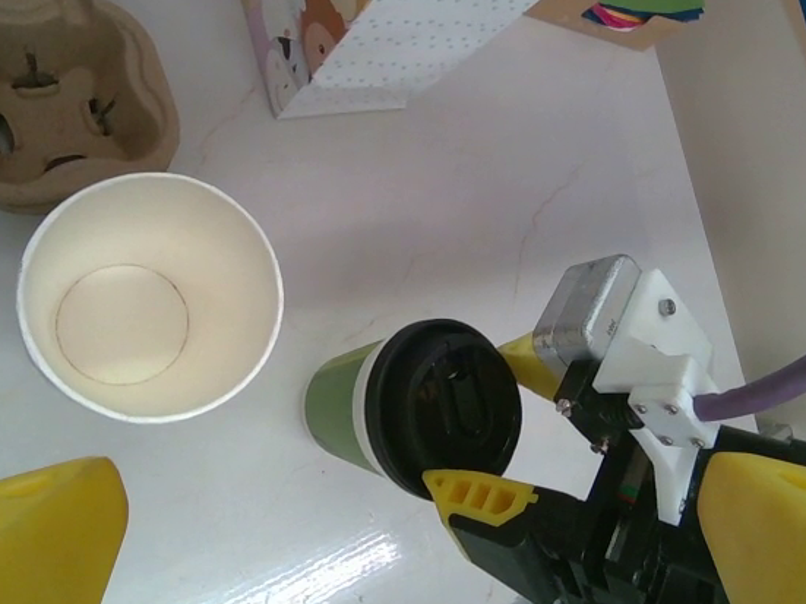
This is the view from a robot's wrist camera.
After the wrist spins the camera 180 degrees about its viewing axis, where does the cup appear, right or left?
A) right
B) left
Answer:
A
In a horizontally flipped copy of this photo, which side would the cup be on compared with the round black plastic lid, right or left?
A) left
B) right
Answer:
B
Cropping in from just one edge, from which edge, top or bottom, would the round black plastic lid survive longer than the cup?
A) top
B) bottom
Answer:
A
